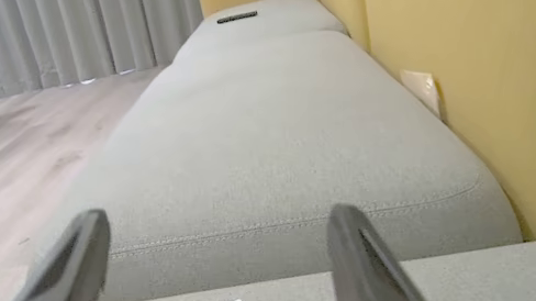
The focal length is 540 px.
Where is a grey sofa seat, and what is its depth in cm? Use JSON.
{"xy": [271, 131], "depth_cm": 74.3}
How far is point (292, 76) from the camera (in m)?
1.02
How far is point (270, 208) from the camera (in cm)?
58.6
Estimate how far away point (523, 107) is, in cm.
55.2
